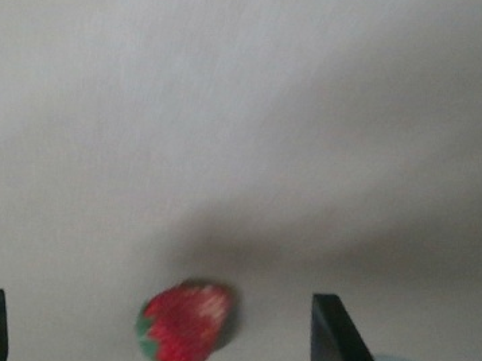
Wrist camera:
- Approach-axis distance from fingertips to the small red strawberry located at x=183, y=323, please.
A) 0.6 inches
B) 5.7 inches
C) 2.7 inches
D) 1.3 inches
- D
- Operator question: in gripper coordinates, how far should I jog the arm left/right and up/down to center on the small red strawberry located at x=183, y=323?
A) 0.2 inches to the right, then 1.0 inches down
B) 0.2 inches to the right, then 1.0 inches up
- A
